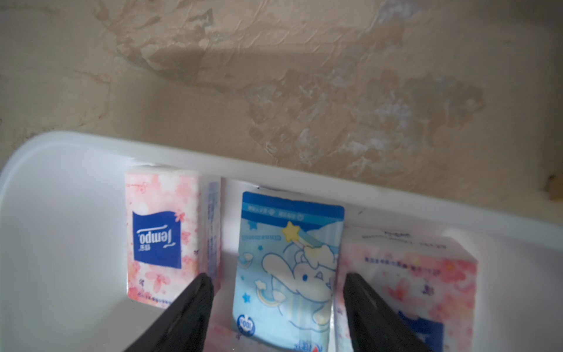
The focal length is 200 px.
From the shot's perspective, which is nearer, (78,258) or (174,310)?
(174,310)

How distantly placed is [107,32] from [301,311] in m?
0.223

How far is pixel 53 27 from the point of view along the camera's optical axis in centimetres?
16.2

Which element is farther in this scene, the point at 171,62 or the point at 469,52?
the point at 171,62

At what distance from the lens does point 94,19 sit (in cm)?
15.3

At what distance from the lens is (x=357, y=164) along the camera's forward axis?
0.118 m

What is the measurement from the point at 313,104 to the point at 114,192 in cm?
14.2

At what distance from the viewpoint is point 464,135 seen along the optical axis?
0.105m

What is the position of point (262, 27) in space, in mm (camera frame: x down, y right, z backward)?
(-86, -10, -125)

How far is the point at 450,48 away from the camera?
0.342ft

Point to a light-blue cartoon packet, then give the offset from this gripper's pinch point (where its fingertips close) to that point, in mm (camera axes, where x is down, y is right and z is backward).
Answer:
(289, 267), offset (-7, 5, -3)

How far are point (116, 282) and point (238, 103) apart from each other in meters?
0.153

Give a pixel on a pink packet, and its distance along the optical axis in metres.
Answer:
(158, 237), 0.111 metres

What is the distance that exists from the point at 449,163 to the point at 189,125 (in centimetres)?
16.3

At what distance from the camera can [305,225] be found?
0.097 metres

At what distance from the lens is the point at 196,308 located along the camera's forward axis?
0.080 metres

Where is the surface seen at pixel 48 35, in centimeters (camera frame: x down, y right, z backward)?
(-10.7, -19.1, -16.4)

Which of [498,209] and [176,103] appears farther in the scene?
[176,103]

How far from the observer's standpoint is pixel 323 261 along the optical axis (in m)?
0.095
